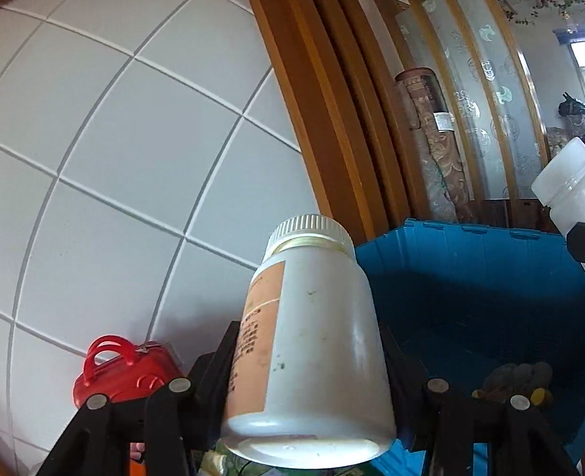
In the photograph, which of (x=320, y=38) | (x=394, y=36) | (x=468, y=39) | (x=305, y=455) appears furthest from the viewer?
(x=394, y=36)

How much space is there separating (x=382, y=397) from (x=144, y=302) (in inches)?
31.49

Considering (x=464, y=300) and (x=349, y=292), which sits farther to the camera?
(x=464, y=300)

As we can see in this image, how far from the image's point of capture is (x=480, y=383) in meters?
0.455

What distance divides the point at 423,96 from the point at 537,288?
1.079 metres

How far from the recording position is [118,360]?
57.6 centimetres

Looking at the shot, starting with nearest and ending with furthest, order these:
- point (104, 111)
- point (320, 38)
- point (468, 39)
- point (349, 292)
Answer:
1. point (349, 292)
2. point (104, 111)
3. point (320, 38)
4. point (468, 39)

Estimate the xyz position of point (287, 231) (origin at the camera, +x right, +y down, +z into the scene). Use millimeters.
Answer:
(-2, -3, 130)

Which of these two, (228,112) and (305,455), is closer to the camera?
(305,455)

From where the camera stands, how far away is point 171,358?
63.2 centimetres

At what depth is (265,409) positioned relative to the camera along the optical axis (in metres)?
0.062

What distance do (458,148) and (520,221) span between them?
1.683ft

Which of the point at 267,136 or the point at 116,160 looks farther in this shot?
the point at 267,136

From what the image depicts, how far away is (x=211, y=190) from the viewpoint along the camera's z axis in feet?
2.719

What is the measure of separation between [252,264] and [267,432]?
2.770ft

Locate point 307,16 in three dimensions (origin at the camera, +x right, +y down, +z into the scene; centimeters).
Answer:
(4.3, -78.2, 81.0)

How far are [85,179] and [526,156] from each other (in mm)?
1768

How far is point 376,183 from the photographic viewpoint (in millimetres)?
963

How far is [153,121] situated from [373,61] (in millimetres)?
838

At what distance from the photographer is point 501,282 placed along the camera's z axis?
455mm

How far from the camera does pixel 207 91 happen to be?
808 millimetres

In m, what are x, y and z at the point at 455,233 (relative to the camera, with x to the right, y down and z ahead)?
(0.342, -0.013, 0.548)

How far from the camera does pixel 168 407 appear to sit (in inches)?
2.41
